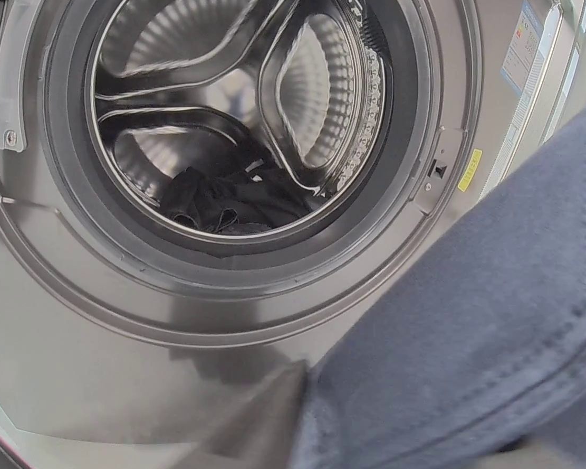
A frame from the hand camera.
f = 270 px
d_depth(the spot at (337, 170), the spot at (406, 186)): 0.31 meters
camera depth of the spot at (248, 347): 0.29 meters
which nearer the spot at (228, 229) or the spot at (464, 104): the spot at (464, 104)
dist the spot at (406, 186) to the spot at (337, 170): 0.32 meters
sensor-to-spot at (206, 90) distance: 0.41 meters
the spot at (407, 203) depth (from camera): 0.28 meters
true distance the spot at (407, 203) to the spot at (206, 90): 0.36 meters
